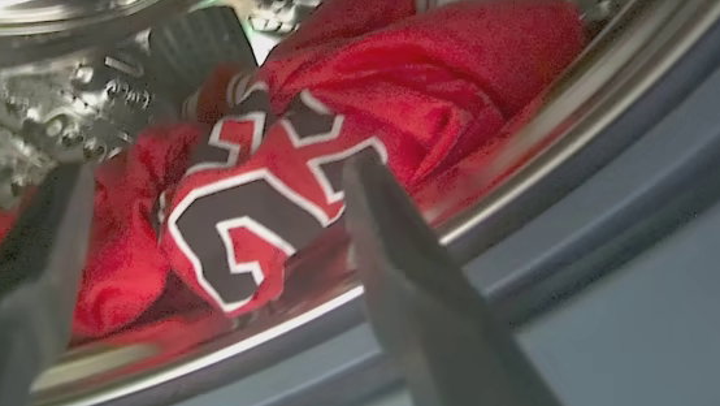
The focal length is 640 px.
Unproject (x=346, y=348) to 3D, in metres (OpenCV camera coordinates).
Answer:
(-0.006, 0.049, 0.227)

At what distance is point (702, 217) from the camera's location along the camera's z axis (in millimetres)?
177

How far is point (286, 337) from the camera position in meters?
0.23

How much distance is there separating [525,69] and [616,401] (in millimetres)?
112

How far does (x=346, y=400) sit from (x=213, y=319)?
5.5 cm

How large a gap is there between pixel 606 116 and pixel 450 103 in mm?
48

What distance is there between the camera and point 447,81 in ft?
0.77

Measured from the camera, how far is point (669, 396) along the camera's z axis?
0.18 meters

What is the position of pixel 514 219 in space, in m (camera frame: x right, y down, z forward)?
(0.048, 0.005, 0.220)

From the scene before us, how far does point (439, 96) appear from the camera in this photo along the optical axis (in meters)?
0.23

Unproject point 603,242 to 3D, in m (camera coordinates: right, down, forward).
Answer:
(0.066, 0.010, 0.197)

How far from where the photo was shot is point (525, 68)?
23.9cm

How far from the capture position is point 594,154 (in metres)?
0.21

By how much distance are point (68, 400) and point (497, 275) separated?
14.7 centimetres

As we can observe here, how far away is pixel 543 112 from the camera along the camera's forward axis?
229mm

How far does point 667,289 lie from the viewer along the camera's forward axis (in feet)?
0.60
